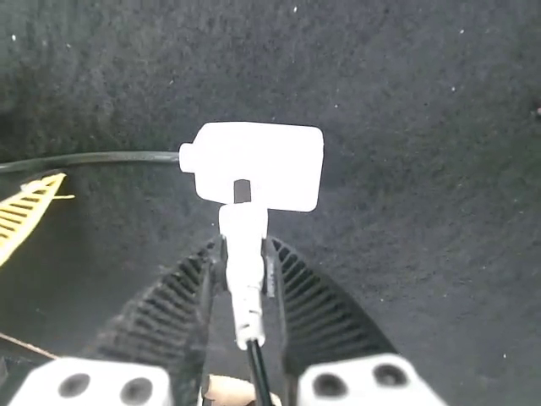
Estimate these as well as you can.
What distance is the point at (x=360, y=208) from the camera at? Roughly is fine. 7 in
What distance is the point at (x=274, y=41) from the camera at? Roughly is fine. 5 in
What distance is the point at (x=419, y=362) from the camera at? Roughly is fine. 9 in
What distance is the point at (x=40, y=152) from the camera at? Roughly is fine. 7 in
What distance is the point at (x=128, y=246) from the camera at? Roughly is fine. 7 in
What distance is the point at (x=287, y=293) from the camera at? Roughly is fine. 4 in
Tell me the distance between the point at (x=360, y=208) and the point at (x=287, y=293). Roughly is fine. 3 in
